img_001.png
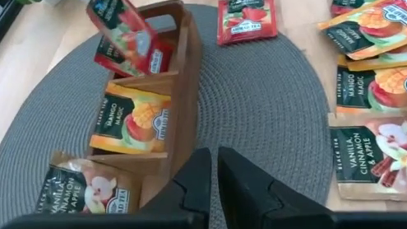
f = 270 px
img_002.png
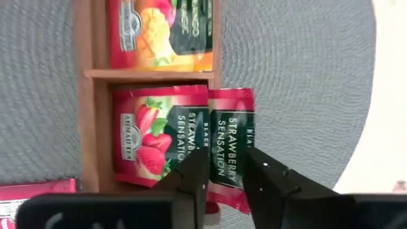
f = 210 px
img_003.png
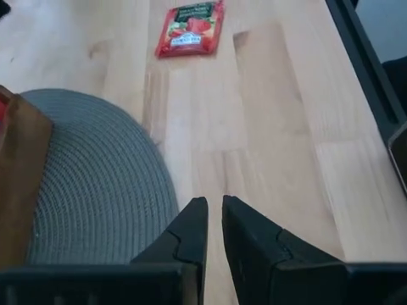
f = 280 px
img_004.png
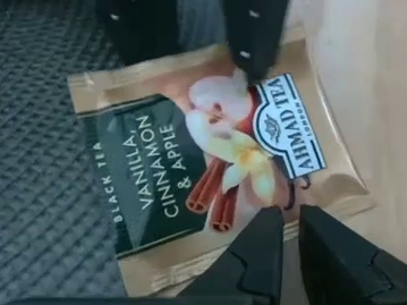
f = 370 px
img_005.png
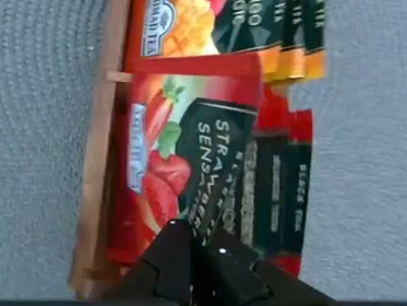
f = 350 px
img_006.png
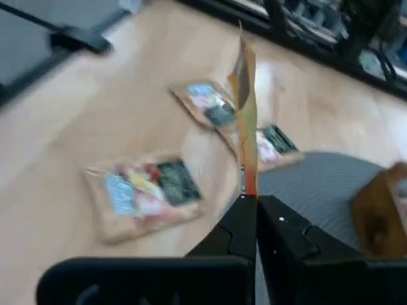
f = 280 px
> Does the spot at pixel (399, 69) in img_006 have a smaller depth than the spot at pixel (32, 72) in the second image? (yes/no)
No
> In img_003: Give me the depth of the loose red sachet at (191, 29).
29.0 cm
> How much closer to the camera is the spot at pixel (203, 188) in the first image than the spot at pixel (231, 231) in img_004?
2.6 cm
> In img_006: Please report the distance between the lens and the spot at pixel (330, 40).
49.8 cm
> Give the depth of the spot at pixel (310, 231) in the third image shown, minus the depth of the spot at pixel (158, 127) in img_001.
-5.2 cm
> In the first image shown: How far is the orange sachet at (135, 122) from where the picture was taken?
23.6 cm
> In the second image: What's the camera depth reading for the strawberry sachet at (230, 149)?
10.8 cm
